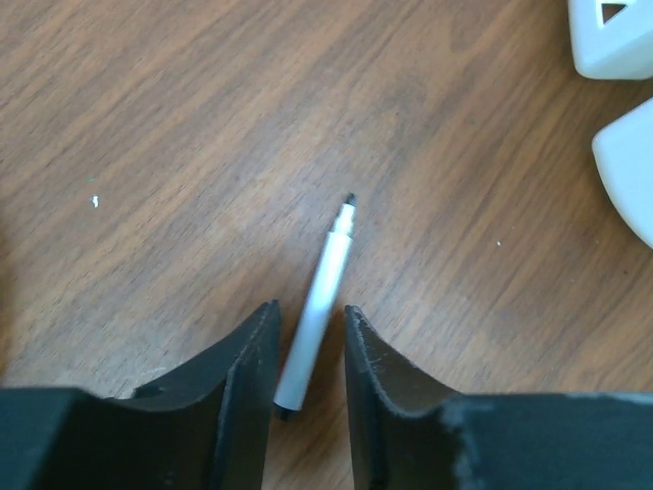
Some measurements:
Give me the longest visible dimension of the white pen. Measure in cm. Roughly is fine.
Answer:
9cm end to end.
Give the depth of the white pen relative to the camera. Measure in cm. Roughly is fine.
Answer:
I'd say 14cm.
